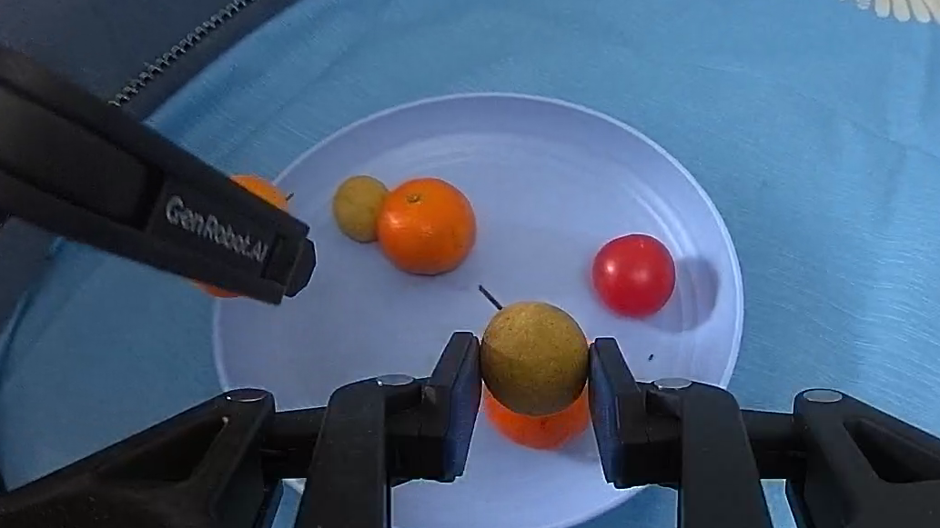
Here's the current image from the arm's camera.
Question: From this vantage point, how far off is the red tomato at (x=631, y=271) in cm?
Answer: approx. 24.6cm

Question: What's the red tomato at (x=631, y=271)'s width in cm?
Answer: approx. 3.0cm

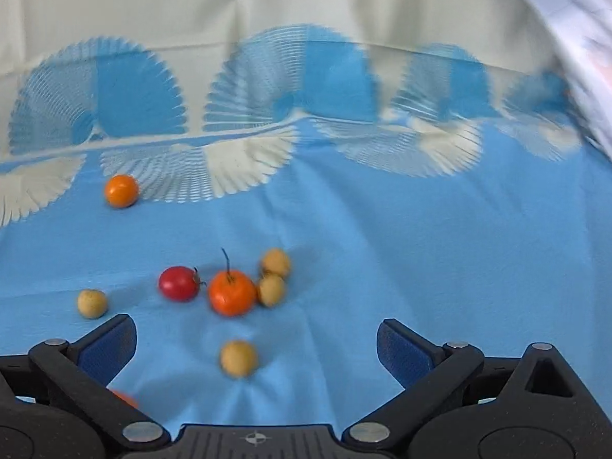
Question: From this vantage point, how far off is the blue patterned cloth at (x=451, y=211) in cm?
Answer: approx. 39.5cm

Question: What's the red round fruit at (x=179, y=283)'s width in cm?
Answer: approx. 3.4cm

